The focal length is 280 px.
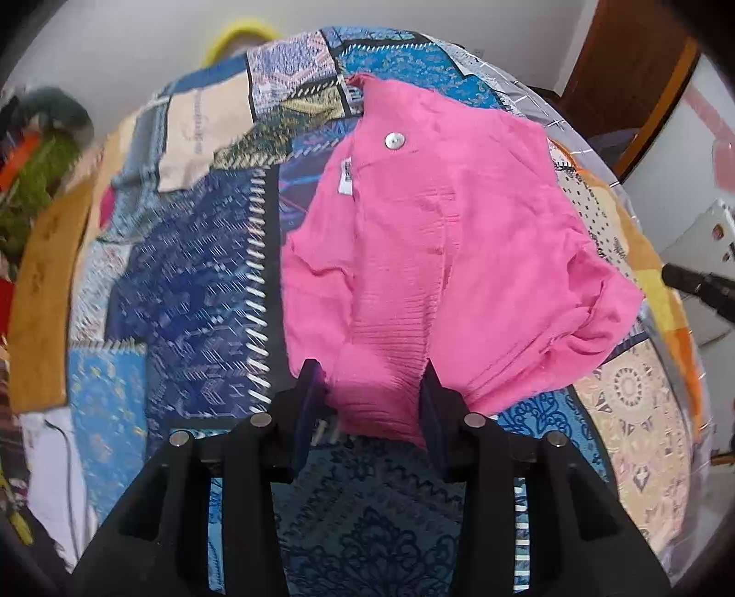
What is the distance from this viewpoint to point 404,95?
0.24 m

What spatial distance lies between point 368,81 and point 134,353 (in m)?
0.36

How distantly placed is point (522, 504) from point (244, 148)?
0.45 metres

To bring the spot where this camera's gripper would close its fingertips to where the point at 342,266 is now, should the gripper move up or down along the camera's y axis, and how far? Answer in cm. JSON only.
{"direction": "up", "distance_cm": 5.3}

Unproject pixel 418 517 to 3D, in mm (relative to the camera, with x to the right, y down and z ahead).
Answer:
(22, 96, 93)

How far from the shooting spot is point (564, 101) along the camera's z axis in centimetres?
137.1

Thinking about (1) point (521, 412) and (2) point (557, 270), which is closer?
(1) point (521, 412)

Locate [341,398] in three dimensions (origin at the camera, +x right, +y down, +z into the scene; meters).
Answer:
(-0.012, 0.047, 0.123)

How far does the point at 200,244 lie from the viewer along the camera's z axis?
199 mm

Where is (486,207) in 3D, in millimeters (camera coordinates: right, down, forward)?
(85, -64, 185)

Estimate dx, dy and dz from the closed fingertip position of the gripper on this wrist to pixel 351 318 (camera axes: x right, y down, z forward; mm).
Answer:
(-8, -24, 15)

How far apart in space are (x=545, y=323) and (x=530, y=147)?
20.5 cm

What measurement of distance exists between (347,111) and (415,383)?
319 millimetres

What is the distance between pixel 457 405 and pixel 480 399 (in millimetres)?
47

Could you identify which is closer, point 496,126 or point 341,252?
point 341,252

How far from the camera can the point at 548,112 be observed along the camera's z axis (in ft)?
1.32

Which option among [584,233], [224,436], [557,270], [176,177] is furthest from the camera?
[176,177]

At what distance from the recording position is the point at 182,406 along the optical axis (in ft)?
0.48

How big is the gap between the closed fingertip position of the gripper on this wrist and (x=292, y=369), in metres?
0.05

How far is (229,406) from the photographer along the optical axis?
14.7 centimetres

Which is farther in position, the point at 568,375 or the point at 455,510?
the point at 568,375

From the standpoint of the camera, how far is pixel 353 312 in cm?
14.6

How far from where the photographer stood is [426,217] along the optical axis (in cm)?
16.1

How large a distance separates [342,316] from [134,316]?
0.22m

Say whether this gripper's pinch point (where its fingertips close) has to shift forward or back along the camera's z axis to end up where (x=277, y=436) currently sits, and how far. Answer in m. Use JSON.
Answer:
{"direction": "back", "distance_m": 0.057}

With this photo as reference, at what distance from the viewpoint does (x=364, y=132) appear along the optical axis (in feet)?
0.71

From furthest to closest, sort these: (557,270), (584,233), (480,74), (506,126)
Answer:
(480,74)
(506,126)
(584,233)
(557,270)
